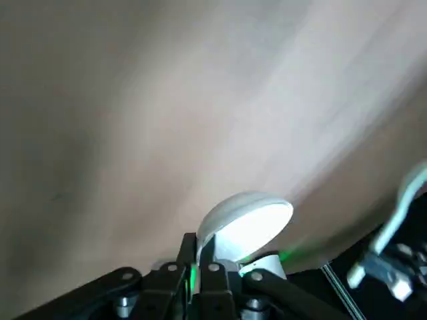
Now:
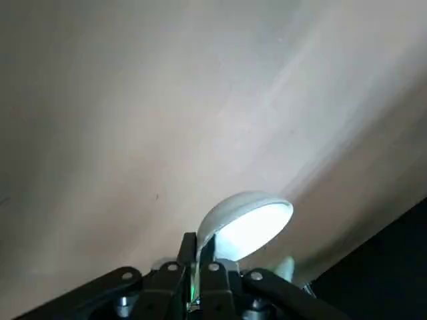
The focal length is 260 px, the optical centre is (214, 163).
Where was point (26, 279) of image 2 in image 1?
[75, 264]
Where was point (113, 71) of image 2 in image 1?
[154, 70]
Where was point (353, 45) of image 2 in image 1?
[384, 26]
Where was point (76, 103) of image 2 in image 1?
[120, 103]
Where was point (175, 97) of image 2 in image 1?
[210, 90]
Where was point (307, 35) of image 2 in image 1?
[338, 19]
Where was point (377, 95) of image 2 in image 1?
[406, 73]
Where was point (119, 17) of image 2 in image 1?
[161, 18]
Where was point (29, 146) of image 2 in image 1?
[79, 145]
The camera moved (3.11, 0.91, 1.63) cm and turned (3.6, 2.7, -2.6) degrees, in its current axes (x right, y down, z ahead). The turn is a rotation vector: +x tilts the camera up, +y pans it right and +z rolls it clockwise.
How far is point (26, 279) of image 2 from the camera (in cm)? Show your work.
In image 1: (75, 264)
Lens distortion: small
Corrected for the turn = (75, 264) rotated by (-3.6, -2.7, 2.6) degrees = (50, 279)
Parallax in x = 50 − 26 = 24 px
Pixels from centre = 50 − 214 = -164 px
Depth = (focal length × move right − pixels from centre × move ahead) ÷ parallax = (260 × 3.11 − (-164) × 1.63) ÷ 24 = (808.6 − (-267.32)) ÷ 24 = 1075.92 ÷ 24 = 44.8 cm
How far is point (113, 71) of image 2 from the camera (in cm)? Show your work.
In image 1: (154, 70)
Lens distortion: small
Corrected for the turn = (154, 70) rotated by (-3.6, -2.7, 2.6) degrees = (146, 84)
Parallax in x = 146 − 113 = 33 px
Pixels from centre = 146 − 214 = -68 px
Depth = (focal length × move right − pixels from centre × move ahead) ÷ parallax = (260 × 3.11 − (-68) × 1.63) ÷ 33 = (808.6 − (-110.84)) ÷ 33 = 919.44 ÷ 33 = 27.9 cm
